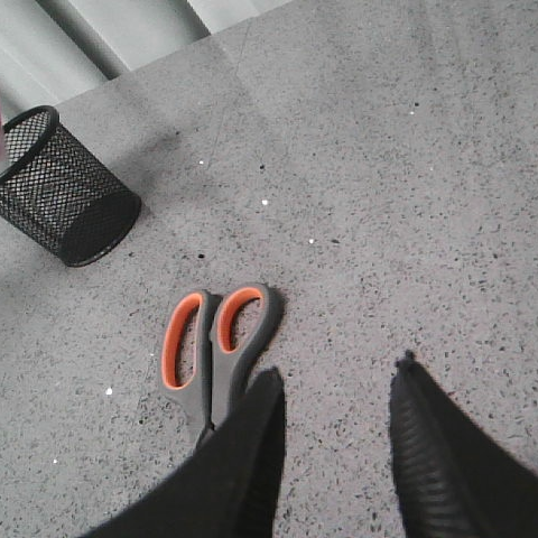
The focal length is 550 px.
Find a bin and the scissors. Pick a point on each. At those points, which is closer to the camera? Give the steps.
Bin: pixel (56, 186), depth: about 40.8 cm
Scissors: pixel (212, 349), depth: about 32.0 cm
Compare the depths: 32.0 < 40.8
Answer: scissors
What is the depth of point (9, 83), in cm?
71.0
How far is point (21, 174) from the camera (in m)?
0.385
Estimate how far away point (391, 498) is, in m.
0.229
